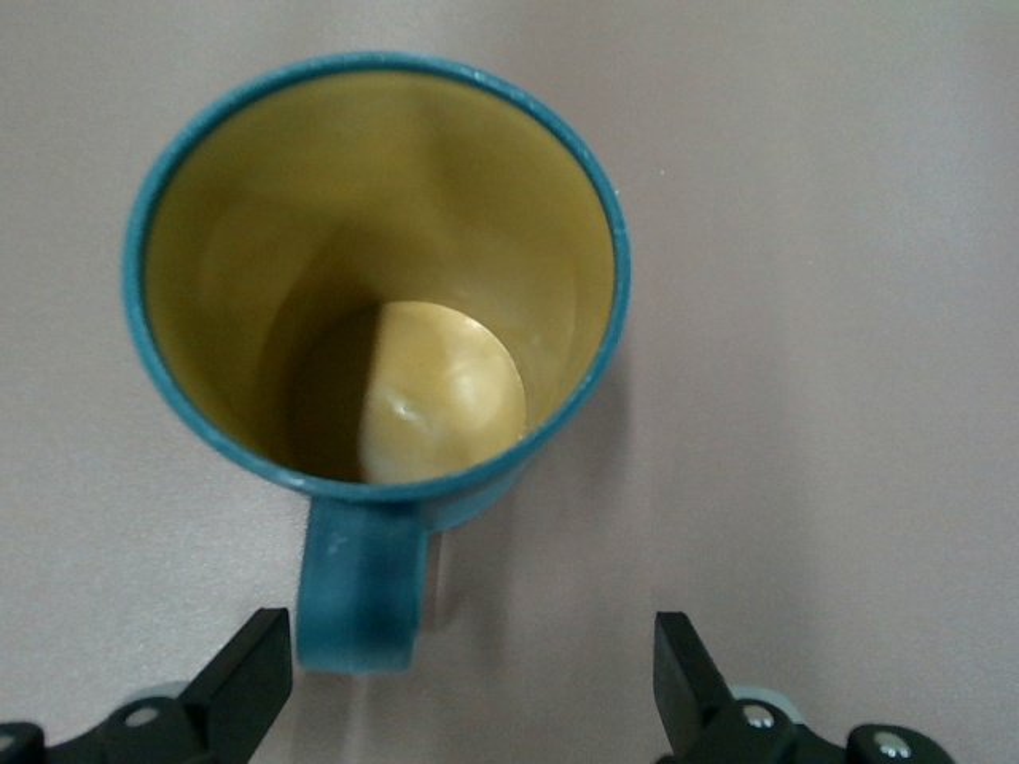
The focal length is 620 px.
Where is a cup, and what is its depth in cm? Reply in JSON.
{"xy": [376, 250], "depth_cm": 16.3}
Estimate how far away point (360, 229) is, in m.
0.152
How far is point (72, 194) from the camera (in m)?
0.195
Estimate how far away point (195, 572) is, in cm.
16.4
